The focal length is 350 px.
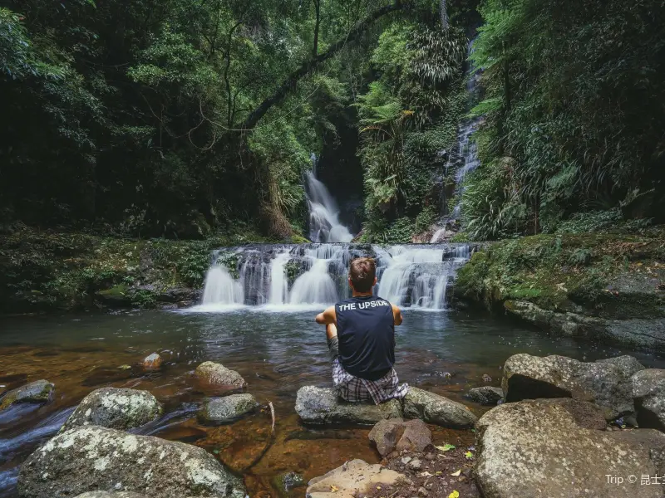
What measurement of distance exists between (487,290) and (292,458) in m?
6.14

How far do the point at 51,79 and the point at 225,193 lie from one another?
6.81 meters

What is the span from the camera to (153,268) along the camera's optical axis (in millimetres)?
10134

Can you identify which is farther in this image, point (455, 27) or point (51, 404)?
point (455, 27)

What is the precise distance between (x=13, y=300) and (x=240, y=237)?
726 centimetres

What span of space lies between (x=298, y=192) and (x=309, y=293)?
9.14 m

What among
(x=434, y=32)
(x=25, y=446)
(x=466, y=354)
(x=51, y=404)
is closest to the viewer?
(x=25, y=446)

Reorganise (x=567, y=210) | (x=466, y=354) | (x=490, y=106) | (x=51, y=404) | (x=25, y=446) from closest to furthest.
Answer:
(x=25, y=446) < (x=51, y=404) < (x=466, y=354) < (x=567, y=210) < (x=490, y=106)

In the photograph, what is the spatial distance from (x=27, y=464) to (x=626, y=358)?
4.93m

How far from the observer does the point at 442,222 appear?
16.1 meters

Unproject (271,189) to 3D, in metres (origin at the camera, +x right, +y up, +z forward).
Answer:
(-2.69, 2.64, 15.86)

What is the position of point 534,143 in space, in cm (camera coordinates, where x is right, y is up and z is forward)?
(574, 300, 979)

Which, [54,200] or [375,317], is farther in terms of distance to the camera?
[54,200]

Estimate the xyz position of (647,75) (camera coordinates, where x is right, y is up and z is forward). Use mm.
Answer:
(5411, 2987, 5839)

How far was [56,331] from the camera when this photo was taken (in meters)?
6.79

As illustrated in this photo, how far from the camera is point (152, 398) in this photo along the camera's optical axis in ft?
10.8

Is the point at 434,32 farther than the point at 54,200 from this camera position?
Yes

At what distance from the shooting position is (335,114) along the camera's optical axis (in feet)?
75.5

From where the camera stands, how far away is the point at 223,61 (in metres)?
13.2

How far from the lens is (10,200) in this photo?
9.12 meters

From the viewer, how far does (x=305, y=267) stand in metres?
10.6

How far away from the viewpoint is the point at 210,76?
10.9m

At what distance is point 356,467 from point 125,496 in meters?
1.23
